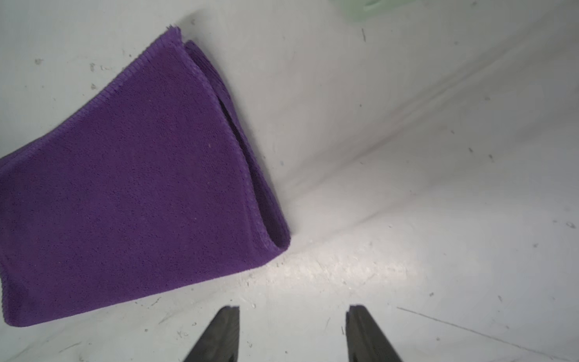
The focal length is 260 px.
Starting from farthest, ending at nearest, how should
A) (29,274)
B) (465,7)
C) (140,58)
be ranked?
(29,274), (140,58), (465,7)

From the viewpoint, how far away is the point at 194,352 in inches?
2.90

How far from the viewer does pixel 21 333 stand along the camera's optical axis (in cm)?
28.7

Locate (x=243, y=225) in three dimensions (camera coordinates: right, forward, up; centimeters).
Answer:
(-3.0, 17.2, -2.7)

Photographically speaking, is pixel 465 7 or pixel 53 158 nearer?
pixel 465 7

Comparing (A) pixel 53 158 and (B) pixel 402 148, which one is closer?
(B) pixel 402 148

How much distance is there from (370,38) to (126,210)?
201 mm

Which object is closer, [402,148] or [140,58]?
[402,148]

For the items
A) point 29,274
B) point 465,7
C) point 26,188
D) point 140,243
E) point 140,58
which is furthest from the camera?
point 29,274

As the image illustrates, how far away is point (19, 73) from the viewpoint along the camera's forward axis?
0.720ft

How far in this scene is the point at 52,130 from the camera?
0.215 metres

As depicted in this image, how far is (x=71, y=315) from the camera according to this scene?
0.821 feet

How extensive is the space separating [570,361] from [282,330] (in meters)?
0.157

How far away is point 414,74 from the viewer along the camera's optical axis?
0.131 metres

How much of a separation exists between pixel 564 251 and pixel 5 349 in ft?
1.633

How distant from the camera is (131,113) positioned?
0.186 m

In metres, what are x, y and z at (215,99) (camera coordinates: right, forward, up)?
(-0.045, 0.161, 0.047)

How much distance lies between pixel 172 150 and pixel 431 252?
0.171 m

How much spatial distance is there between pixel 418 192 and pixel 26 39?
0.309m

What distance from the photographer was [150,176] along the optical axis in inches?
7.50

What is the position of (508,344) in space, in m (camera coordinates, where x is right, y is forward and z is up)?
(0.118, 0.142, -0.082)

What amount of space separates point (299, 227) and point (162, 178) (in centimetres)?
10.1

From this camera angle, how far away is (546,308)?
0.434 feet
